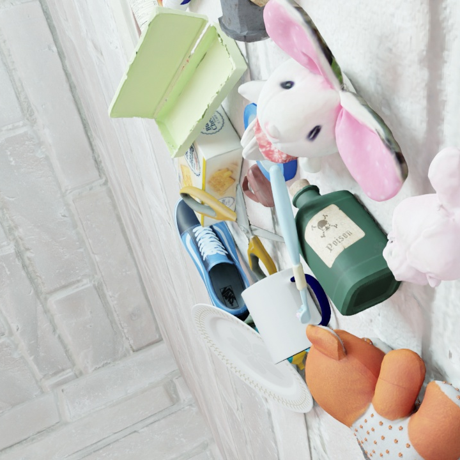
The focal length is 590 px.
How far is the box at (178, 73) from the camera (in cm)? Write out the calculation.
Opposite edges: (196, 13), (128, 117)
True span across the view ~ 15.0 cm
Span in the image = sqrt((196 - 128)**2 + (117 - 13)**2) = 124 px
Depth = focal length * true span / span in the image = 590 * 15.0 / 124 = 71.4 cm
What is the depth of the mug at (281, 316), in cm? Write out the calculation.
Opposite edges: (267, 276), (306, 351)
True span across the view ~ 10.4 cm
Span in the image = sqrt((306 - 267)**2 + (351 - 276)**2) = 85 px
Depth = focal length * true span / span in the image = 590 * 10.4 / 85 = 72.2 cm
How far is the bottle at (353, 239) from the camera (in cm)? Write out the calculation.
Opposite edges: (300, 179), (381, 302)
True span across the view ~ 13.2 cm
Span in the image = sqrt((381 - 300)**2 + (302 - 179)**2) = 147 px
Depth = focal length * true span / span in the image = 590 * 13.2 / 147 = 53.0 cm
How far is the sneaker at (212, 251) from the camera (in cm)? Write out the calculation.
Opposite edges: (181, 199), (241, 319)
True span across the view ~ 21.9 cm
Span in the image = sqrt((241 - 181)**2 + (319 - 199)**2) = 134 px
Depth = focal length * true span / span in the image = 590 * 21.9 / 134 = 96.4 cm
